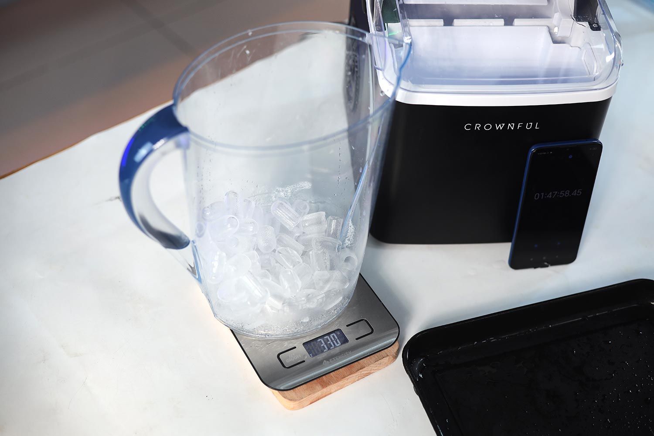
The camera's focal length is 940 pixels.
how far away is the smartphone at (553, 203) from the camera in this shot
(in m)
Roughly 0.912 m
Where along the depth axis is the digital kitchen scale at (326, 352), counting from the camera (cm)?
Roughly 83.9 cm
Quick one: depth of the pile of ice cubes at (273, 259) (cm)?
Roughly 82.4 cm
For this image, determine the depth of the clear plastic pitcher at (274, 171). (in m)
Roughly 0.809 m
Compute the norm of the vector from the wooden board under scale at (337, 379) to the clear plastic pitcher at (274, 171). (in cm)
Roughly 19.6 cm
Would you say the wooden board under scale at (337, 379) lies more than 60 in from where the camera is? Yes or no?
No
